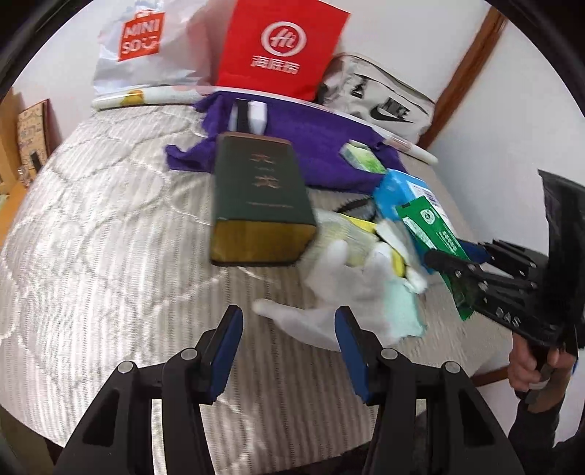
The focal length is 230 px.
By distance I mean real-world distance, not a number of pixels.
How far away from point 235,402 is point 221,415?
0.050 feet

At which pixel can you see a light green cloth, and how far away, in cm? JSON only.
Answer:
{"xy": [402, 311], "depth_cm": 20.9}

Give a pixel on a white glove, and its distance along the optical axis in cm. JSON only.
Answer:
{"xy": [340, 296], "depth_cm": 18.9}

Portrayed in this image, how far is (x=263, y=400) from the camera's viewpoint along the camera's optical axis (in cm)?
14.2

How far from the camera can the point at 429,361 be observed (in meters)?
0.204

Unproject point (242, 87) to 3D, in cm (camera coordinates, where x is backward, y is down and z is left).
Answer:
(-38.0, -36.0, 10.0)

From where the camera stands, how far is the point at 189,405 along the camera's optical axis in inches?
1.99

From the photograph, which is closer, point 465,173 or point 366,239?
point 366,239

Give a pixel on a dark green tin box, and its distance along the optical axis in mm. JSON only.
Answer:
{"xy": [256, 190], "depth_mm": 160}

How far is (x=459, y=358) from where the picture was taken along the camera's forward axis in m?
0.220

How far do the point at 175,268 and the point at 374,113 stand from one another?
53.5 cm

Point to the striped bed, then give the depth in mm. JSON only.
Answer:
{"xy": [110, 219], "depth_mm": 172}

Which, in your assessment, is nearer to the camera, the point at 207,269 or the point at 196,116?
the point at 207,269

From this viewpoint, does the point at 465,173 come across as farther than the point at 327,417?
Yes

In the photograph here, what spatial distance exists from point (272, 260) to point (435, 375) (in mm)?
156

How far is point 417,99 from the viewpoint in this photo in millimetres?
435

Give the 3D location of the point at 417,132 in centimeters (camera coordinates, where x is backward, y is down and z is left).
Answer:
(-48.9, -34.3, -36.0)

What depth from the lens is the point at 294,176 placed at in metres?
0.185

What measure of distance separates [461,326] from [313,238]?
27.9 centimetres

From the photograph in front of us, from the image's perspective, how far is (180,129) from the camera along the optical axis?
0.915 feet

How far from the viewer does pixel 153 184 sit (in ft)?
0.693
